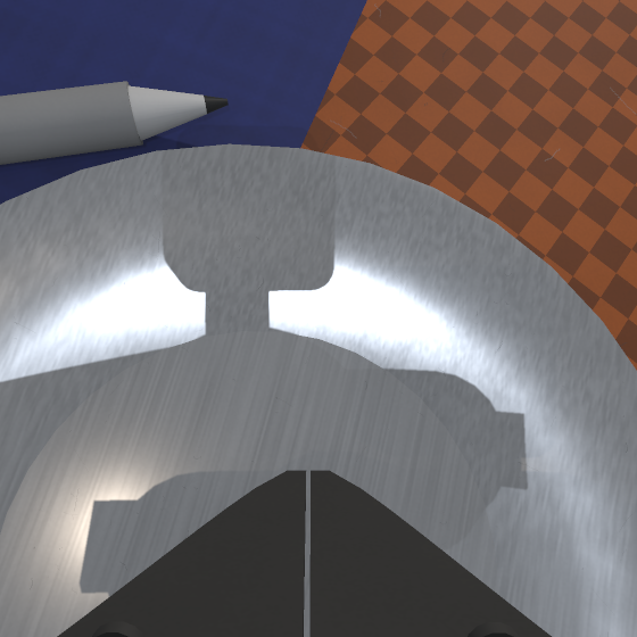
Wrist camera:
how far between the plate at (307, 360) and the marker at (92, 118)
Report lengths in m. Format: JSON
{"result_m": 0.077}
From where this photo was taken, how far away is the plate at (307, 360) (m)? Format: JSON
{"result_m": 0.123}
What is the depth value of the surface at (399, 2) (m)? Format: JSON
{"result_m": 0.159}
Is the marker at (92, 118) nearer the camera than the surface at (262, 121), or is it the reverse? Format: JSON
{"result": "marker at (92, 118)"}
What is the distance between the camera and the surface at (294, 240) (m)? Format: JSON
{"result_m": 0.122}
In this picture, how far from the camera is the surface at (56, 73) (m)? Format: JSON
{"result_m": 0.139}
need distance the surface at (264, 173) to the surface at (294, 240)
Report lengths in m. Format: JSON
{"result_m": 0.017}
Report the depth value at the surface at (80, 597). Report lengths in m. Format: JSON
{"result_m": 0.106}
